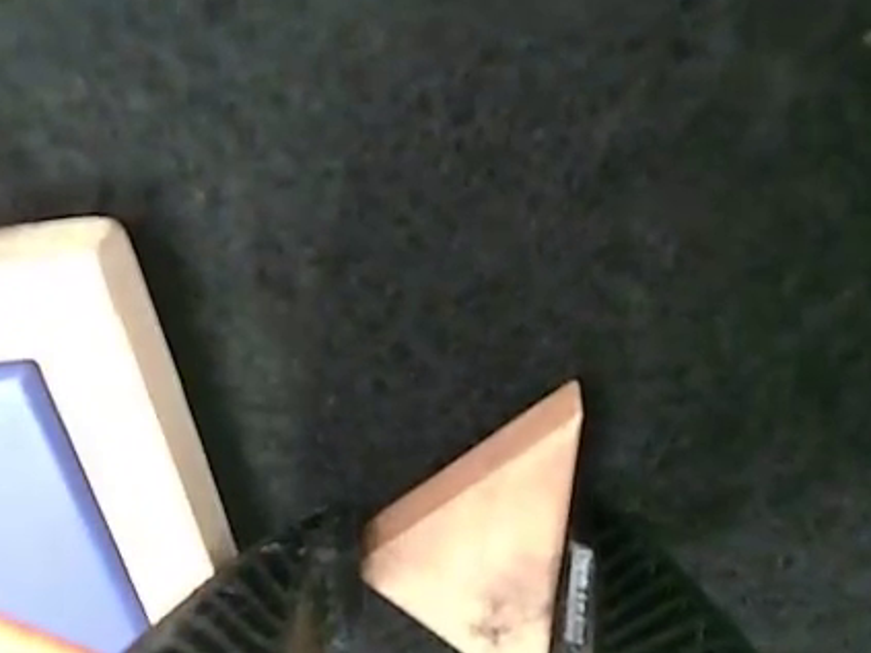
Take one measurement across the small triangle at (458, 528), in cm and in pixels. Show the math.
Physical size ≈ 2.3 cm
Opposite edges: (376, 517), (564, 544)
Size in the image = √((564 − 376)² + (544 − 517)²) = 190 px
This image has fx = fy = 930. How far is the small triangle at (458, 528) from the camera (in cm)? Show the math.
Distance = focal length × physical size / size in the image = 930 × 2.3 / 190 = 11.3 cm
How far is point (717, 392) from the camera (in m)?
0.105
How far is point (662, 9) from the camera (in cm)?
8.1
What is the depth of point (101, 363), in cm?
9.2
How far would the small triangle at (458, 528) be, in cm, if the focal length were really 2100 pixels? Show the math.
Distance = focal length × physical size / size in the image = 2100 × 2.3 / 190 = 25.4 cm
